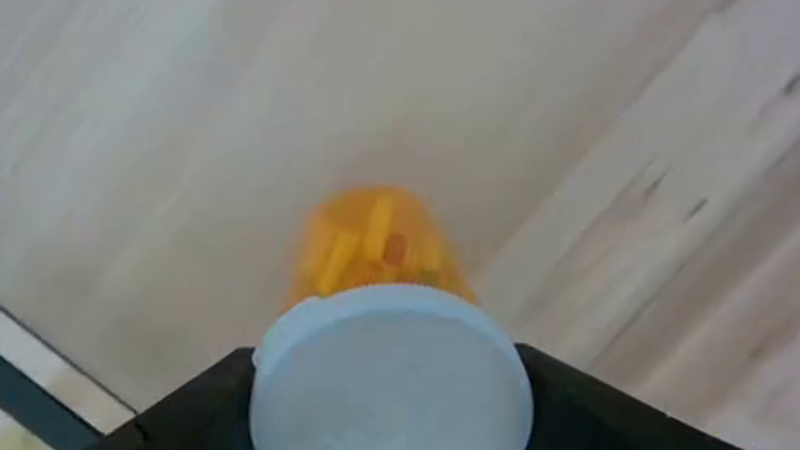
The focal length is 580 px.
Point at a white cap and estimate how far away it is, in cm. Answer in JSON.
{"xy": [393, 402], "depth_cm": 9.1}
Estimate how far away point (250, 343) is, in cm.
17.3
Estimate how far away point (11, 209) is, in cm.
16.7
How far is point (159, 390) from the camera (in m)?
0.176
